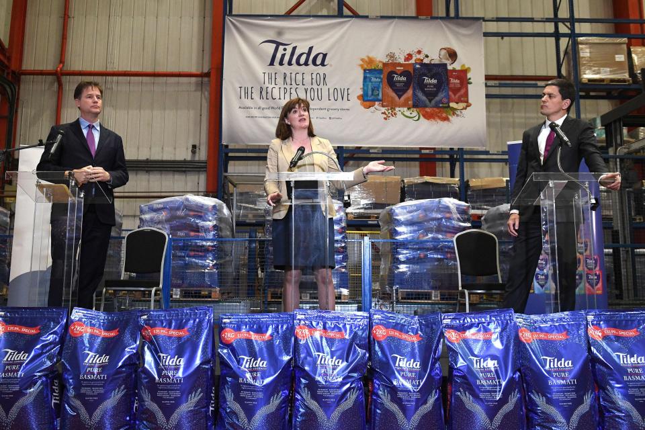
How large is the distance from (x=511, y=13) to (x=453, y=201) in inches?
204

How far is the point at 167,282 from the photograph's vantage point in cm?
462

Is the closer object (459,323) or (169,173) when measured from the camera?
(459,323)

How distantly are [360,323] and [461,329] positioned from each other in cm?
41

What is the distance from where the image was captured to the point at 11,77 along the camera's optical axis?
872 cm

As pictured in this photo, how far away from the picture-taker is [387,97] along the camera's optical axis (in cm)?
682

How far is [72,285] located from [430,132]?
4881 millimetres

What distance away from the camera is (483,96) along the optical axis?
6.86 meters

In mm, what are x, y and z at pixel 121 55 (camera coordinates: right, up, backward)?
(-3077, 2440, -8961)

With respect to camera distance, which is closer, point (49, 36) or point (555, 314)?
point (555, 314)

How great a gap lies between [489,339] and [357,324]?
527 millimetres

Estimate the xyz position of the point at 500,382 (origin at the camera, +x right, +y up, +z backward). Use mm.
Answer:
(682, -641, -2240)

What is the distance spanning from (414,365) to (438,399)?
16cm

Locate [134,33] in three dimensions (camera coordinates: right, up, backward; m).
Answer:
(-2.89, 2.78, -9.00)

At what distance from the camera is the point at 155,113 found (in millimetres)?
8930

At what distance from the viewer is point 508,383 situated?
225cm

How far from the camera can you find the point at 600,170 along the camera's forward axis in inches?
116

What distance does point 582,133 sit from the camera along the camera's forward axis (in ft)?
10.3

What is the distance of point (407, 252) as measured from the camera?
4.88 meters

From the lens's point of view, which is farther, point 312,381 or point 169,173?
point 169,173

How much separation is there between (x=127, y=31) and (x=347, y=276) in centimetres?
617
